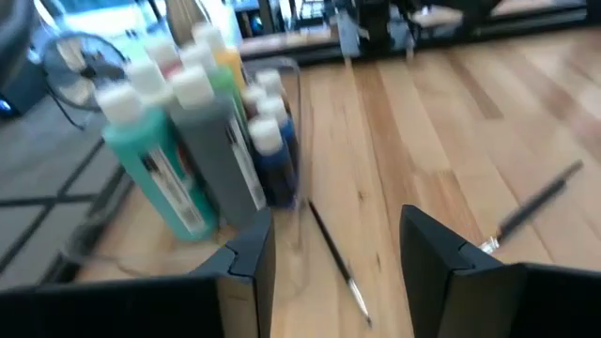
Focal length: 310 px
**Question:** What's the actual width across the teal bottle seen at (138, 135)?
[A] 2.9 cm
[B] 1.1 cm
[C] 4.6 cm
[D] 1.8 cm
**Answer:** [C] 4.6 cm

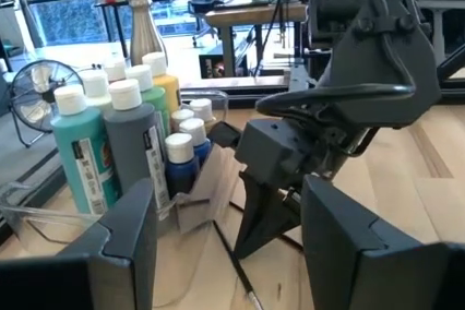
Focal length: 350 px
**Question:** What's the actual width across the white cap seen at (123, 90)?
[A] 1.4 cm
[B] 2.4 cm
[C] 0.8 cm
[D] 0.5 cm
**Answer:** [B] 2.4 cm

